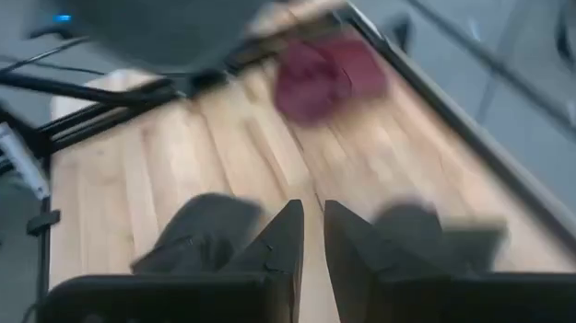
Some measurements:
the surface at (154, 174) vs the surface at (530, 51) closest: surface at (154, 174)
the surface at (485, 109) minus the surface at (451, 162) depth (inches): 40
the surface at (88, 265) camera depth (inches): 19
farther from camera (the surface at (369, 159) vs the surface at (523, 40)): surface at (523, 40)
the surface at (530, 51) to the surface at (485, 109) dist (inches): 20
